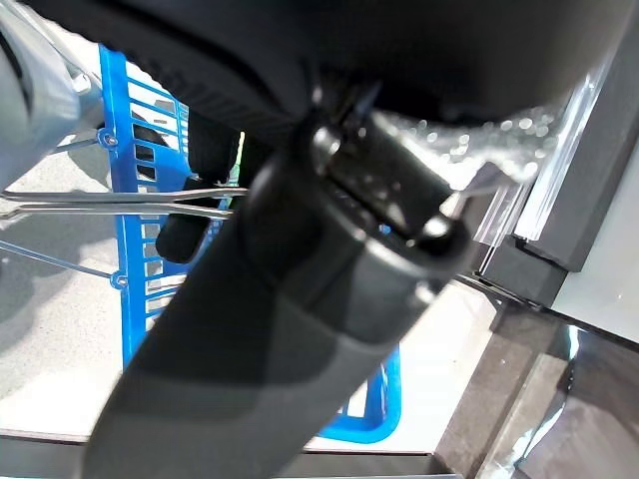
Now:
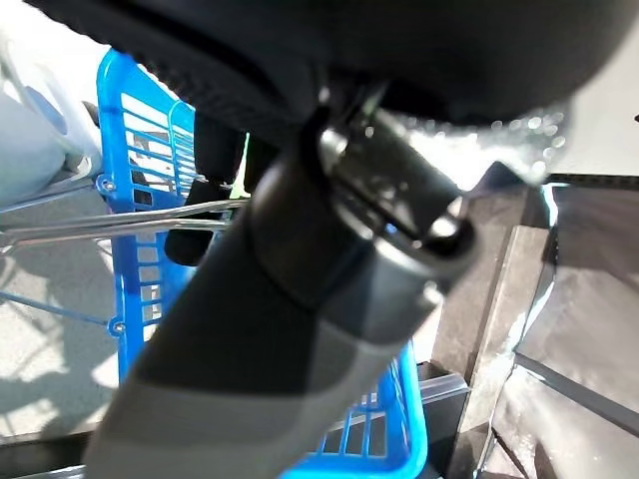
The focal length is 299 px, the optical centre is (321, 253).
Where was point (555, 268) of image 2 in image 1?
[566, 397]
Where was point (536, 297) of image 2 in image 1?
[544, 420]
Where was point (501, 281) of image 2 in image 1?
[519, 399]
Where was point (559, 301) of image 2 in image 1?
[564, 429]
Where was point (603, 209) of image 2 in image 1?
[619, 359]
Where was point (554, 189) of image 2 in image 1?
[579, 332]
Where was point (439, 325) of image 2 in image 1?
[450, 421]
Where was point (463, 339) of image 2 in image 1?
[472, 442]
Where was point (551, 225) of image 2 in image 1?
[570, 358]
